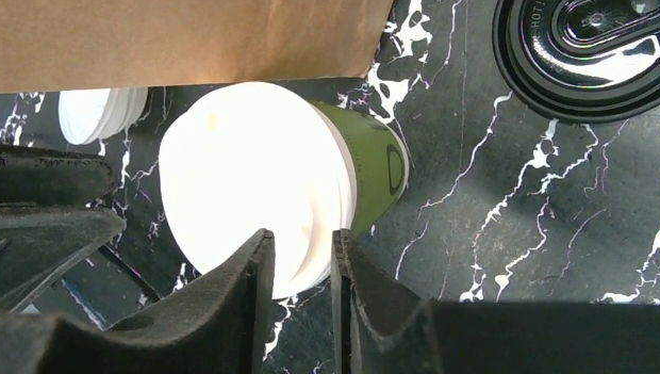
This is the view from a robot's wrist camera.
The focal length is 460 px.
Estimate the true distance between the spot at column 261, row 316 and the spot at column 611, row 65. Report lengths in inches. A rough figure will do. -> 7 in
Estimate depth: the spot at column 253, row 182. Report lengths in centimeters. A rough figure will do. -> 17 cm
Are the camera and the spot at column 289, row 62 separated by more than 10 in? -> no
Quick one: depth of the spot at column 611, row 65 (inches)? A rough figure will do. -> 8 in
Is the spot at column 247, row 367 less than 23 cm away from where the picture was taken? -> yes
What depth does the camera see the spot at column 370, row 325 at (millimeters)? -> 71 mm
